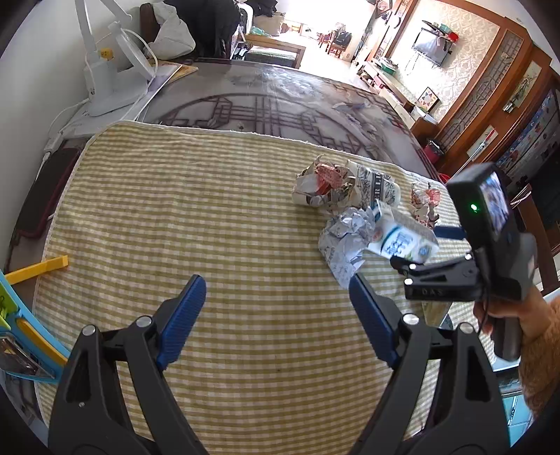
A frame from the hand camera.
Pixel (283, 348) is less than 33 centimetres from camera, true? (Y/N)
Y.

